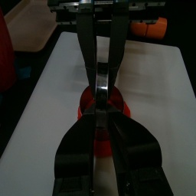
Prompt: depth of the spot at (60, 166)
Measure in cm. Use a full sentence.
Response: From where the picture was taken, the spot at (60, 166) is about 6.9 cm away.

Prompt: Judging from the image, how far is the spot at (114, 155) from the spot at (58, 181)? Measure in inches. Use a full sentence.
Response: The actual distance between the spot at (114, 155) and the spot at (58, 181) is close to 2.3 in.

